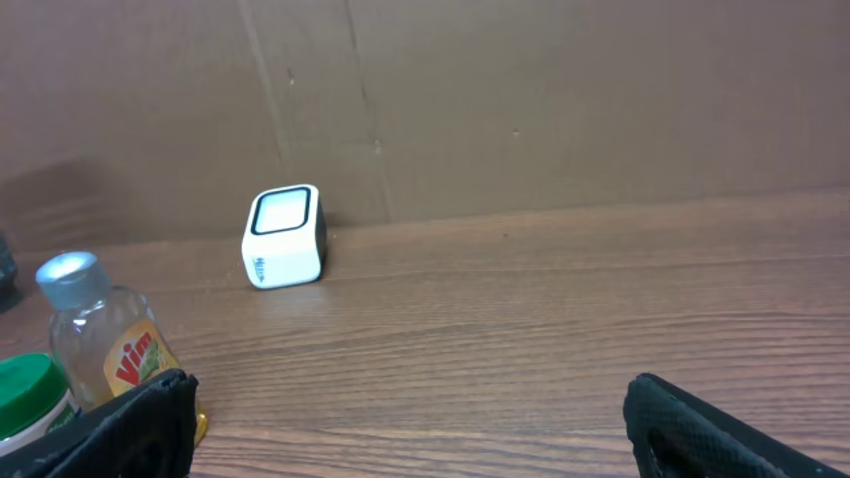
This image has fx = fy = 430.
[request] Compared with the gripper, is the jar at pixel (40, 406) farther left?
[reply] yes
[request] moving the gripper 7.1 centimeters forward: do the fingertips end up past the bottle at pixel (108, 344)?
[reply] no
[request] Seen in this image, does the gripper lie left or right of the bottle?
[reply] right
[request] gripper goes 20 centimeters forward, fingertips short of the jar?
[reply] no
